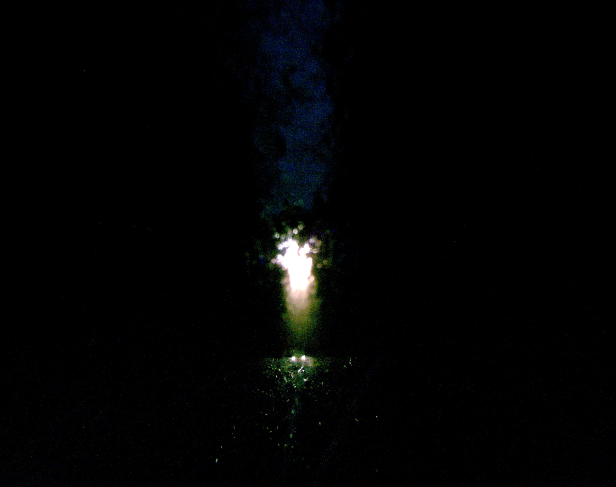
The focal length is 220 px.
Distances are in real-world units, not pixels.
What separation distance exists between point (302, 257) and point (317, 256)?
6.03 ft

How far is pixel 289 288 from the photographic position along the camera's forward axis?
8293 millimetres

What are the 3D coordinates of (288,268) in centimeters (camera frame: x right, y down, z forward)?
(-149, 158, 1525)

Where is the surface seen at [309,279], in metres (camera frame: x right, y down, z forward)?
(0.00, 1.57, 10.25)

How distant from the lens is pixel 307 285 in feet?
28.7

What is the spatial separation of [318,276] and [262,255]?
723 centimetres

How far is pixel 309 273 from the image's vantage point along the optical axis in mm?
11986

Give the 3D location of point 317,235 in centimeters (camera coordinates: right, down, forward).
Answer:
(284, -376, 7471)

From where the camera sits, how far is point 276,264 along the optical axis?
17772 mm

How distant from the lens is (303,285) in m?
8.73

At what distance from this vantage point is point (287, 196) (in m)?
17.9

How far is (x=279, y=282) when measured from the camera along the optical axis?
31.4 ft

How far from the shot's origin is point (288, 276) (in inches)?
455

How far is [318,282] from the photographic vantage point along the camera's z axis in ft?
29.9
